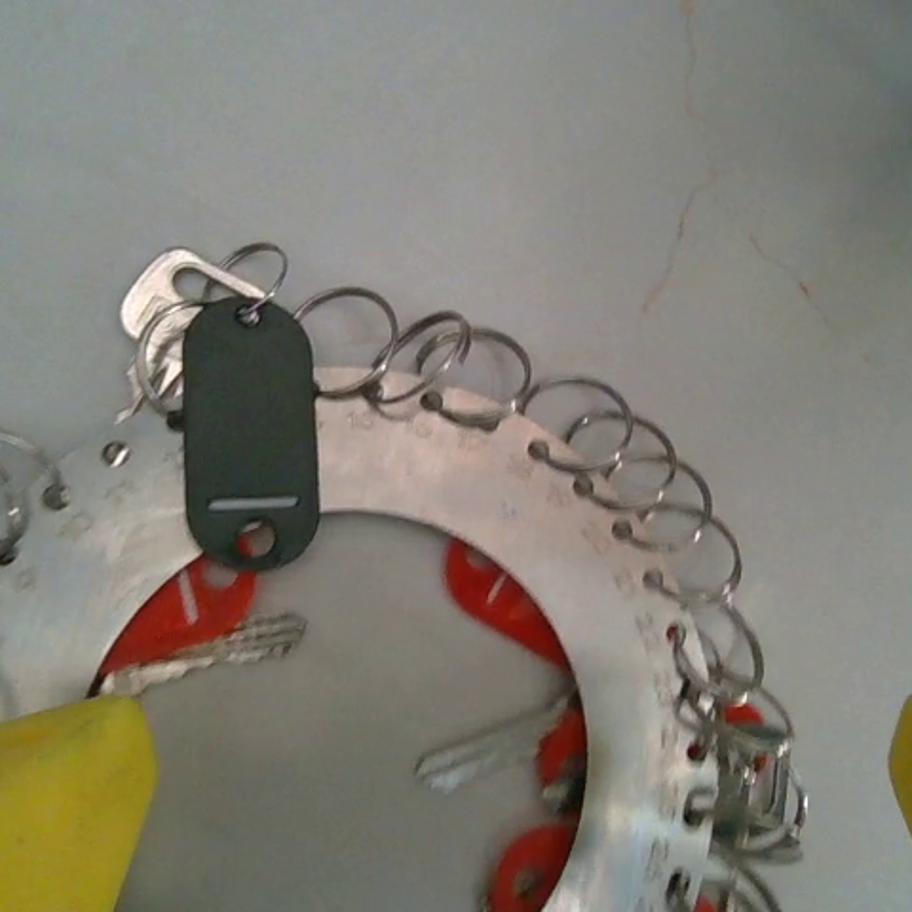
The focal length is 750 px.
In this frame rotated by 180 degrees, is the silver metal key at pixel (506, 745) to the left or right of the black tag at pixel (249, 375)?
left
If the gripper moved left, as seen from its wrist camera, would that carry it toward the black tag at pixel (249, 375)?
yes
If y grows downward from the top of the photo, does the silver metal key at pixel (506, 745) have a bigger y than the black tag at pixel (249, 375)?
yes
